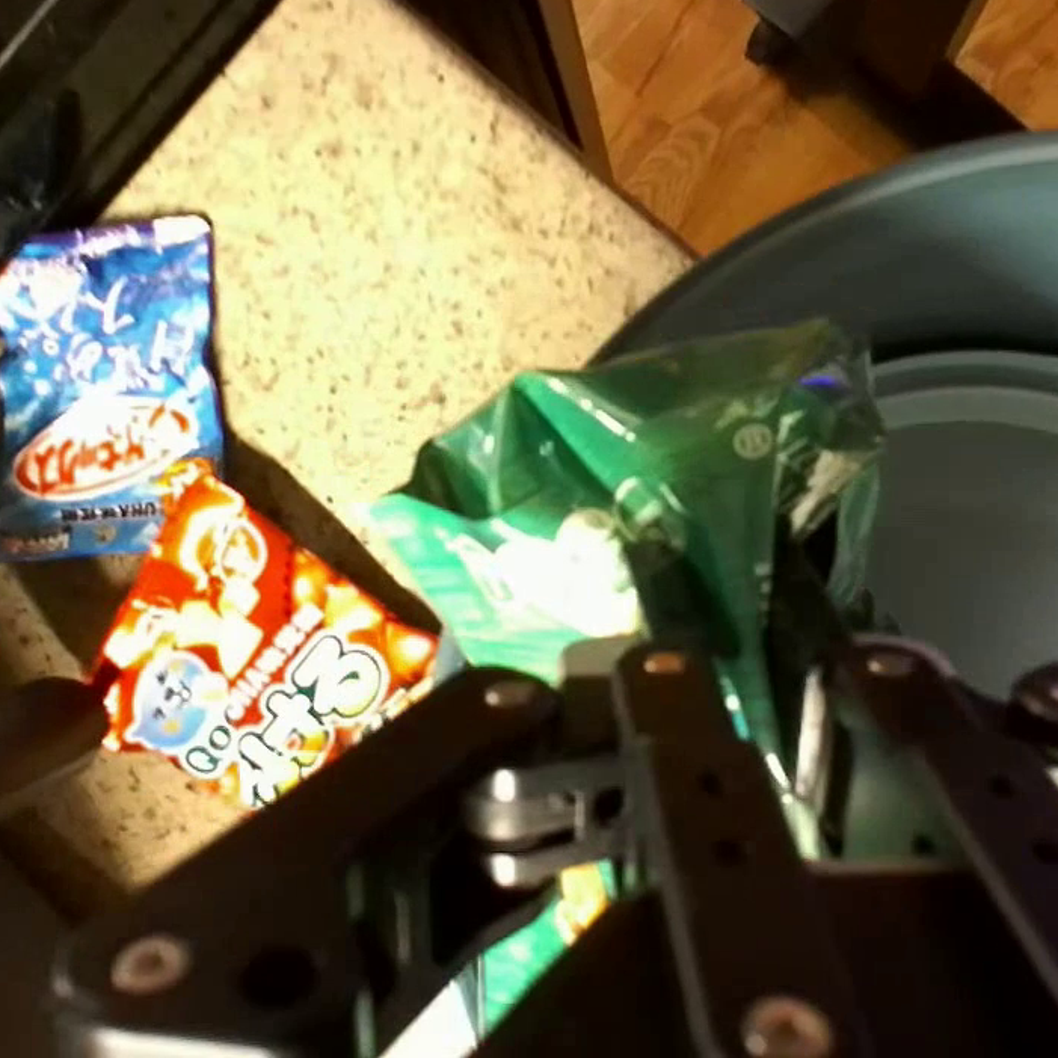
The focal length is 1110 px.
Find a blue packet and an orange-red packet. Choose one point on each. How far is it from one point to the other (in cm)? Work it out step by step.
Blue packet: at (101, 293), depth: about 38.9 cm
Orange-red packet: at (269, 663), depth: about 36.8 cm
Gap in the image plane: about 14.2 cm
Depth gap = 38.9 - 36.8 = 2.1 cm
Straight-line distance = sqrt(gap in the image plane^2 + depth gap^2) = sqrt(14.2^2 + 2.1^2) = 14.4 cm
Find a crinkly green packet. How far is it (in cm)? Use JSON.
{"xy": [639, 459], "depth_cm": 16.2}
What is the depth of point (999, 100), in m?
1.160
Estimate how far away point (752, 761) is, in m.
0.103
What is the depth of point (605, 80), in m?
1.222
